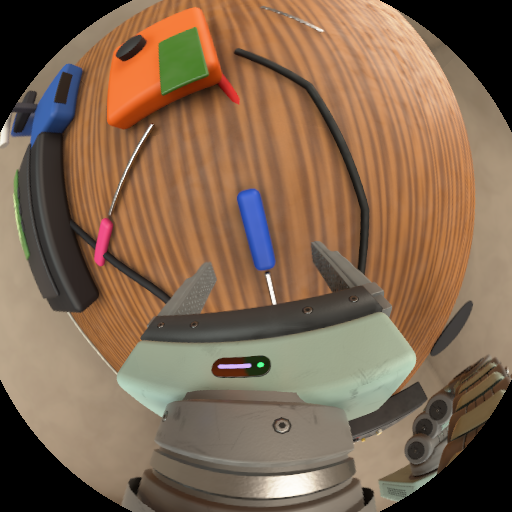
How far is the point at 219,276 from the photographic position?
257 mm

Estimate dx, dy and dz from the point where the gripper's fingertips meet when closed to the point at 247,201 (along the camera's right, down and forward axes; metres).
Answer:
(-0.016, -0.071, 0.011)

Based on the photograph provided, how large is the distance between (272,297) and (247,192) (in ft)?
0.500

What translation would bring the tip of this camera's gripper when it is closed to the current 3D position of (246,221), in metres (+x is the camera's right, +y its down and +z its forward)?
(-0.018, -0.049, 0.020)

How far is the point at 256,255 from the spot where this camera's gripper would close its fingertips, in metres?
0.037

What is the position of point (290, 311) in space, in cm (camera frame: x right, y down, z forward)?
(1.4, 2.3, 6.7)

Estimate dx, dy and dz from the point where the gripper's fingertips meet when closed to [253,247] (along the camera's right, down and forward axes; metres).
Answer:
(-0.009, -0.017, 0.032)

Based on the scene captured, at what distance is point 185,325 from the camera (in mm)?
71

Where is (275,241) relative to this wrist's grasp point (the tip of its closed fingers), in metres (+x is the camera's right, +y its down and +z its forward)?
(0.020, -0.026, 0.048)

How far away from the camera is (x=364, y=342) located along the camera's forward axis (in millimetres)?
41

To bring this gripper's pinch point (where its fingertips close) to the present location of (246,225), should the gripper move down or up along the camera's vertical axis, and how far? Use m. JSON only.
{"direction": "up", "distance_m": 0.044}

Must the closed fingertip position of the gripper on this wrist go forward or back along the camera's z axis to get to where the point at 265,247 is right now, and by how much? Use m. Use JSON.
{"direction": "forward", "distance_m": 0.031}

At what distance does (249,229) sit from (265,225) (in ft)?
0.067

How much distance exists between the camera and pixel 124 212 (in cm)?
22.4

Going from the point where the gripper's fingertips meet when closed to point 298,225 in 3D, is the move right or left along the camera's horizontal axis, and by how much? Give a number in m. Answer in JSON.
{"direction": "right", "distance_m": 0.051}

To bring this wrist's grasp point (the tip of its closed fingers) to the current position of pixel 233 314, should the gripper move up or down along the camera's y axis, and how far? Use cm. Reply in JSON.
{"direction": "down", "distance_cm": 2.0}

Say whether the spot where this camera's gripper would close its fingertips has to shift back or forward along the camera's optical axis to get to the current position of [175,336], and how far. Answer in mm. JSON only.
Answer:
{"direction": "back", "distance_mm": 121}

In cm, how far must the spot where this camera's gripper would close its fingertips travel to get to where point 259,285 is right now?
8.3

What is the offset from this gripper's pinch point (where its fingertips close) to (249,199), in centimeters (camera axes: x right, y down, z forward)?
(-1.4, -7.3, 1.0)

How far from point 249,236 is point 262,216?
0.098 ft
